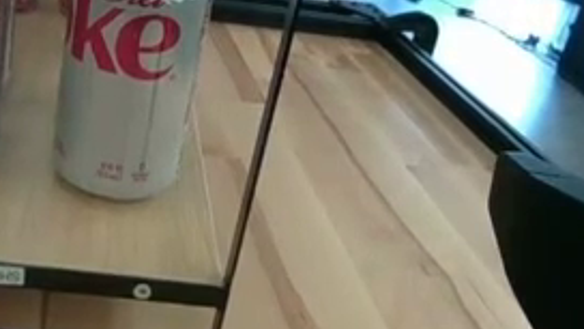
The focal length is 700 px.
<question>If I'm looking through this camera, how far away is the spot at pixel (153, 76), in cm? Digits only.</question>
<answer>30.7</answer>
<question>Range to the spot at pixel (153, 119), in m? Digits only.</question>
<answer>0.319</answer>
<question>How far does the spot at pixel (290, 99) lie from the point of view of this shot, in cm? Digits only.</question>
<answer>65.7</answer>
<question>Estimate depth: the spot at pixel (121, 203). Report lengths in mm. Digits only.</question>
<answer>338</answer>
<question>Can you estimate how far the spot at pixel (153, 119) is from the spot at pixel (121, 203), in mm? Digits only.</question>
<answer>48</answer>
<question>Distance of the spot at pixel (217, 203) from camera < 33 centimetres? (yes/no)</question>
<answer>No.</answer>
